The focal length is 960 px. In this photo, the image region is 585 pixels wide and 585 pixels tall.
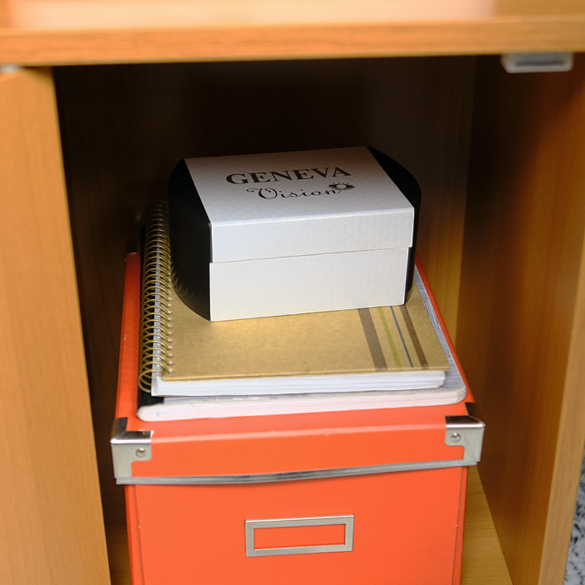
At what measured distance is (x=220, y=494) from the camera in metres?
0.67

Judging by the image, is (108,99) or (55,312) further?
(108,99)

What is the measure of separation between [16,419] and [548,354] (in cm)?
35

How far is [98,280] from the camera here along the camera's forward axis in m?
0.90

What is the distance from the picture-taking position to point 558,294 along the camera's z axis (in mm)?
631

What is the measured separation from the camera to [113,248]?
0.89 metres

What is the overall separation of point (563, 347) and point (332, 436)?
161 millimetres

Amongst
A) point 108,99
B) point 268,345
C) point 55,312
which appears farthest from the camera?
point 108,99

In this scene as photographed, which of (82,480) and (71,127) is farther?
(71,127)

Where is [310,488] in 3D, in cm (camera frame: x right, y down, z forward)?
(1, 14, 67)

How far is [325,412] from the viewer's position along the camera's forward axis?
0.66 m

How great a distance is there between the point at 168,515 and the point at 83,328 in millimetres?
300

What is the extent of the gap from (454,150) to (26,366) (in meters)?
0.49

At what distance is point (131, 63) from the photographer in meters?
0.84

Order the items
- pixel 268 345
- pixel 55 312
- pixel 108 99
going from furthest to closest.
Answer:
pixel 108 99 > pixel 268 345 > pixel 55 312

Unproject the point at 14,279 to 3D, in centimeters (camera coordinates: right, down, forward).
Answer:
(-16, -1, 54)

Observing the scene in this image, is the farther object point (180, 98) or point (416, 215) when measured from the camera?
point (180, 98)

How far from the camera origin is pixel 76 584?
2.11 ft

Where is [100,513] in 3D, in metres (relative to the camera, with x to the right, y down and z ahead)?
(-0.13, 0.15, 0.65)

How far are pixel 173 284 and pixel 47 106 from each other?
0.24 metres

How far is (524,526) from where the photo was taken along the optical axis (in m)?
0.72

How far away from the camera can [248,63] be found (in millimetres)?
851

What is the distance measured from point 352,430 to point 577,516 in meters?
0.44
